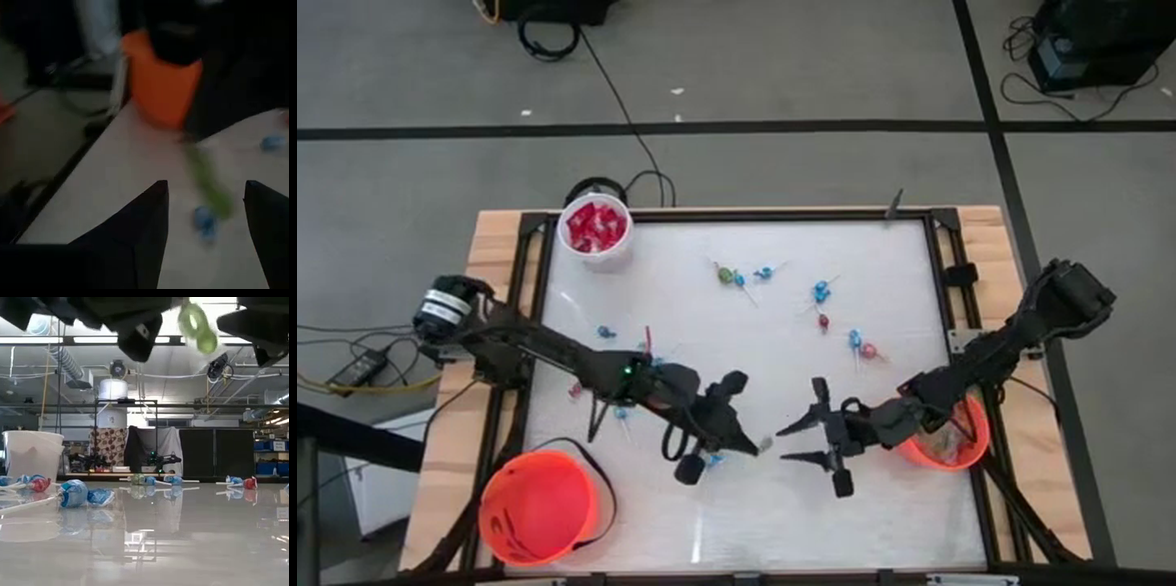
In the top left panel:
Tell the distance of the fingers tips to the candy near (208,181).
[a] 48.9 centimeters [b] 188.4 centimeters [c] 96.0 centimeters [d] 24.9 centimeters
d

